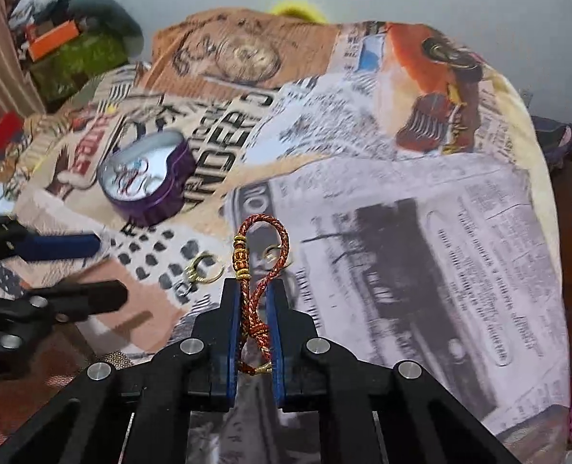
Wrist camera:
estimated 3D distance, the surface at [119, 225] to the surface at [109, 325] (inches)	5.2
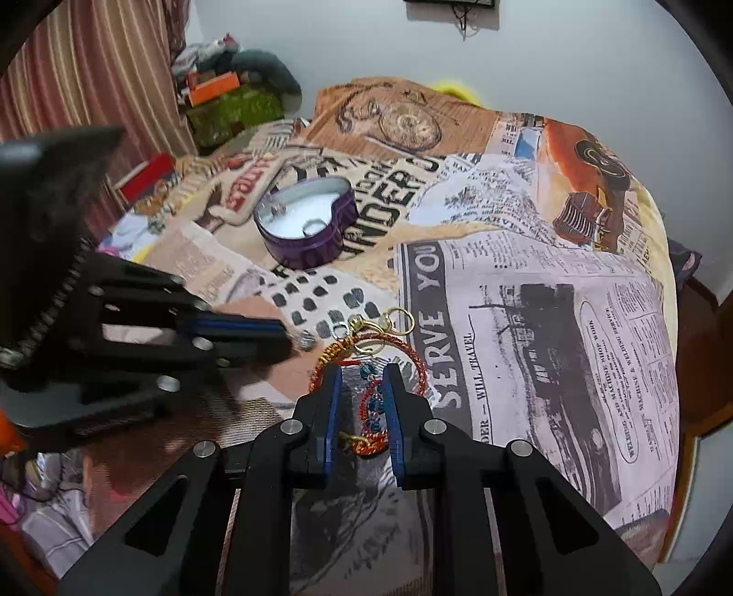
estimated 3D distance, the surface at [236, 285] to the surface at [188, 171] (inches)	34.7
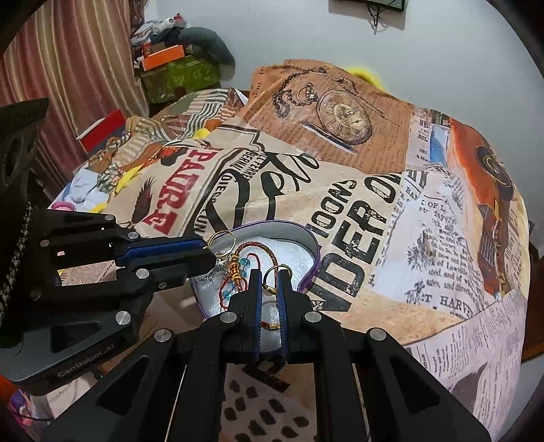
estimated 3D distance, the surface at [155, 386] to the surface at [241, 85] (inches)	67.0
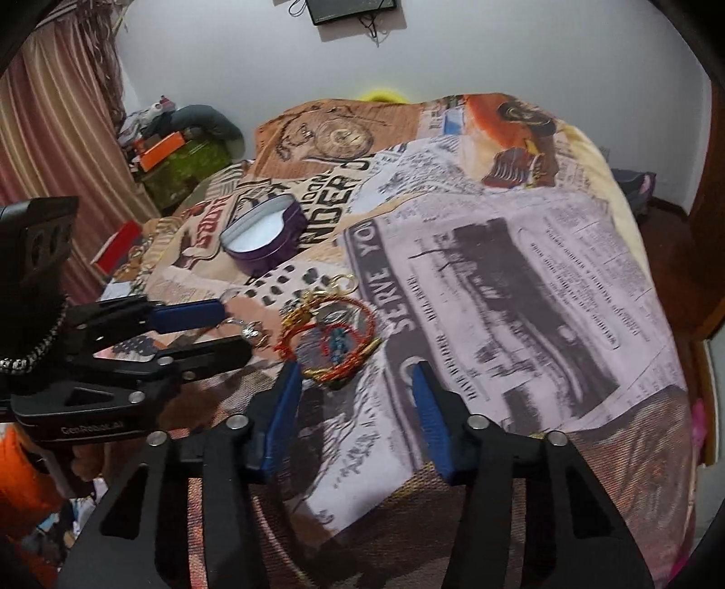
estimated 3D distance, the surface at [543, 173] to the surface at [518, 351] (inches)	15.8
